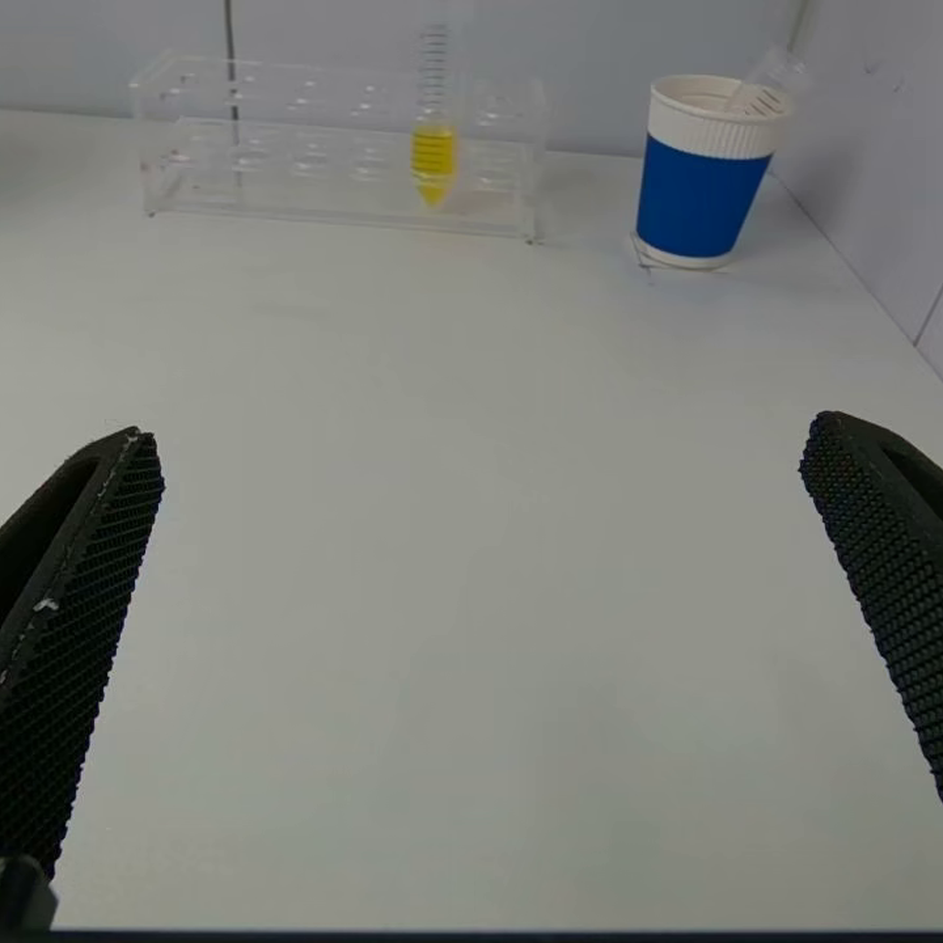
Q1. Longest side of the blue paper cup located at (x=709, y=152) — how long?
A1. Around 110mm.

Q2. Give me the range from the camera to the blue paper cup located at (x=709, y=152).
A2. Around 451mm.

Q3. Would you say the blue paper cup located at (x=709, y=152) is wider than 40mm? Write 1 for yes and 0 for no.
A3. 1

